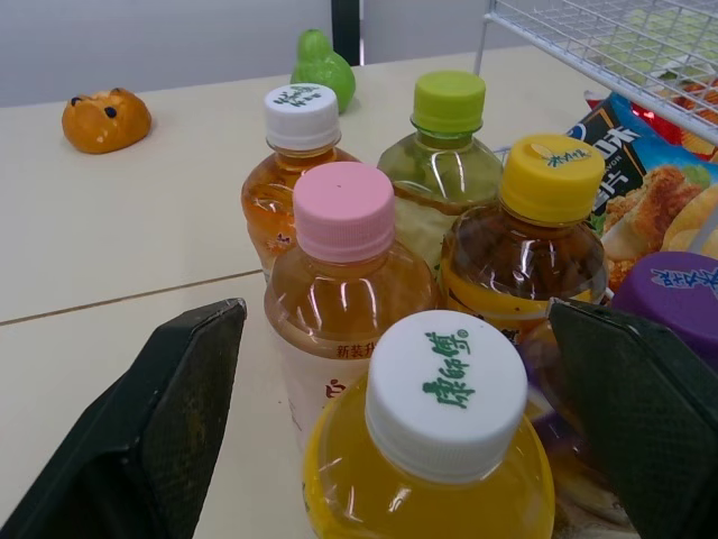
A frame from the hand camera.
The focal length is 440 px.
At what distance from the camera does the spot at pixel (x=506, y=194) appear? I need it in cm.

14.6

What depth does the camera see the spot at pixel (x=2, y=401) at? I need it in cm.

25.0

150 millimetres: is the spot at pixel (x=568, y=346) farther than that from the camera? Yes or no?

no

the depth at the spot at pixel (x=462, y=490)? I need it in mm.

79

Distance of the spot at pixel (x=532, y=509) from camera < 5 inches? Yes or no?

yes

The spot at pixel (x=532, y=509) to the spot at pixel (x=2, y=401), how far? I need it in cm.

29.3

